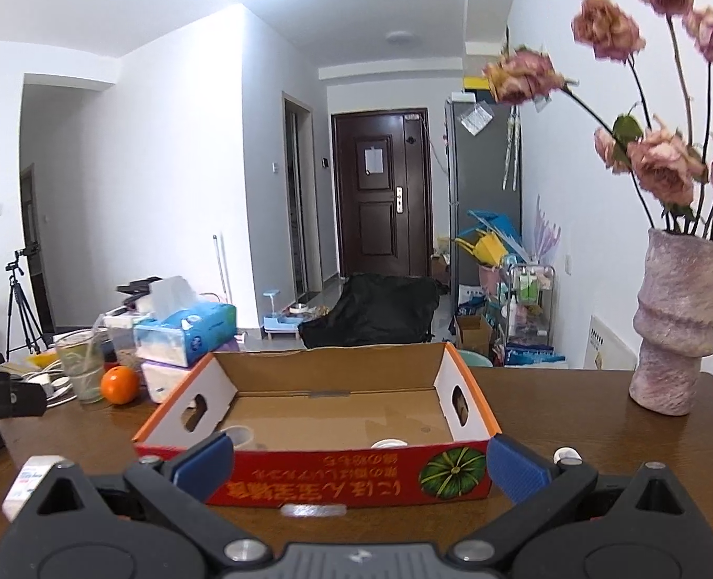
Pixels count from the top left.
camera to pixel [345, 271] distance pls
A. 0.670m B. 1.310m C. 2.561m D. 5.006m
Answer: D
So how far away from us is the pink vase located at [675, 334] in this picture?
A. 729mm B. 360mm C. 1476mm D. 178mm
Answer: B
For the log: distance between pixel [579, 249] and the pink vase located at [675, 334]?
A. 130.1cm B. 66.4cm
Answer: A
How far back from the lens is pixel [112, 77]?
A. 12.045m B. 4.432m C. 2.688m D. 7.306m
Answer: C
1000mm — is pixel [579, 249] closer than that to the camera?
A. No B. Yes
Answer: A
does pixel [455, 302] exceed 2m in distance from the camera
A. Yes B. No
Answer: A
